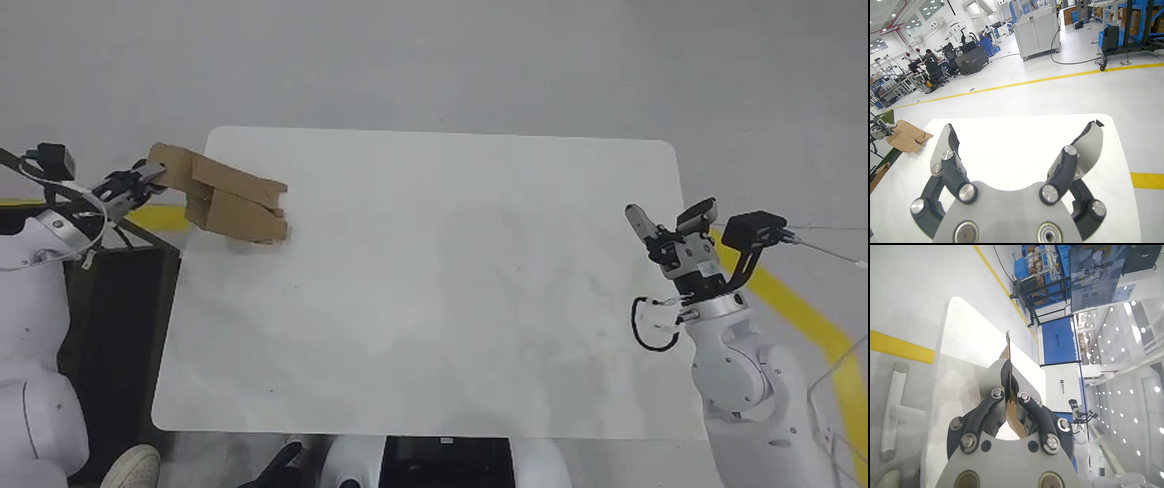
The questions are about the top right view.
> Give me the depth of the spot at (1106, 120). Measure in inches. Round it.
That's 13 in.
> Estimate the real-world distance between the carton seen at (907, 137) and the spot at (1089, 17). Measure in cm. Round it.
roughly 609 cm
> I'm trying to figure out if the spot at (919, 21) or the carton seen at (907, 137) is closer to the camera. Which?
It's the carton seen at (907, 137).
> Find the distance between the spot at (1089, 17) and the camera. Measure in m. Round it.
Maybe 3.71 m.
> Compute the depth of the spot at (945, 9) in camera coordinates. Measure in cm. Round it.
I'd estimate 449 cm.
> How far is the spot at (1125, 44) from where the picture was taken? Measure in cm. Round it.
I'd estimate 143 cm.
